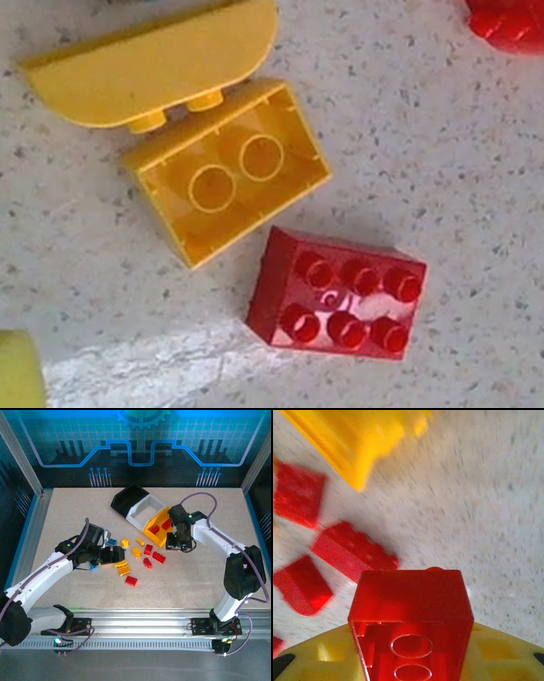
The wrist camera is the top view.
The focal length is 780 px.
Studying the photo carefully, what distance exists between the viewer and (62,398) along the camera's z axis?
23.0 cm

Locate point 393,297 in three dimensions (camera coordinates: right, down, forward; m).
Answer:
(0.038, 0.028, 0.241)

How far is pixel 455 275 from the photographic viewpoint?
0.277 meters

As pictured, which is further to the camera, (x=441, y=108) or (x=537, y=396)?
(x=537, y=396)

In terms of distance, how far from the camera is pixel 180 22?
18.9 centimetres

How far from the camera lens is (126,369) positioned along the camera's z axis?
0.236 m

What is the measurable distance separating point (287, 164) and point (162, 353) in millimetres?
68

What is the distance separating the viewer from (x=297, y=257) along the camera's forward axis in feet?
0.755

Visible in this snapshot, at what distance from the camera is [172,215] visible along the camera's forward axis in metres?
0.212

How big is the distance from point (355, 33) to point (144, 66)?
0.268 ft

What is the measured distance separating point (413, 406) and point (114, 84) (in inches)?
6.42

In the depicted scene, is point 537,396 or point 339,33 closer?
point 339,33

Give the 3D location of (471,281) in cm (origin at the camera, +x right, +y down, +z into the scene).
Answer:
(7.2, 2.8, 28.0)

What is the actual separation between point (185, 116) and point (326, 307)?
0.070 m

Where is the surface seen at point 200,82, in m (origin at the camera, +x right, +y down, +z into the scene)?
(-0.018, -0.030, 0.193)

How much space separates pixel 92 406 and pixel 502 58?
0.173m

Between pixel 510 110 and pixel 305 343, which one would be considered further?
pixel 510 110

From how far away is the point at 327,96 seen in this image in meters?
0.242

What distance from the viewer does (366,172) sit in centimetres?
25.4

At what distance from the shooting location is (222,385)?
0.249 metres

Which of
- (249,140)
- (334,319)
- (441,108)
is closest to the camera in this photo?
(249,140)

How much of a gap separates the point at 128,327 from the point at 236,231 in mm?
46

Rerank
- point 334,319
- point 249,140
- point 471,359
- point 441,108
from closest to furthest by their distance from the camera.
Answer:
point 249,140 → point 334,319 → point 441,108 → point 471,359
